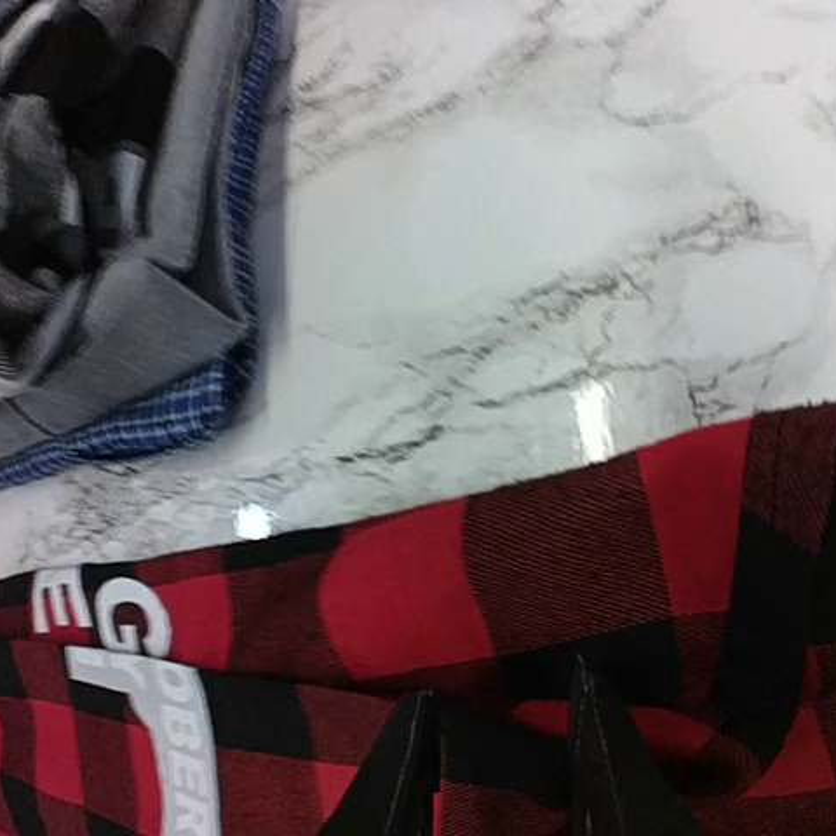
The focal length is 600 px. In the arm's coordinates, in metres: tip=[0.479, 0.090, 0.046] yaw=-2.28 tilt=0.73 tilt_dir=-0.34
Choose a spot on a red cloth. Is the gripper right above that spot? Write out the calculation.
Red cloth: at (749, 575)
Where the gripper would land: (523, 687)
Error right in the image ≈ 0.046 m
Error up in the image ≈ 0.022 m
Image right, in the arm's axes = (cos(yaw), sin(yaw)) = (cos(-2.28), sin(-2.28)) = (-0.651, -0.759)
Image up, in the arm's axes = (-sin(yaw), cos(yaw)) = (0.759, -0.651)
Move = error right * image right + error up * image up = 0.046 * (-0.651, -0.759) + 0.022 * (0.759, -0.651) = (-0.013, -0.049) m
New position = tip + move = (0.479, 0.090) + (-0.013, -0.049) = (0.466, 0.041) m
Distance to move = sqrt((-0.013)^2 + (-0.049)^2) = 0.051 m
Lined up (within 0.02 m)? 0.051 >= 0.02, so no
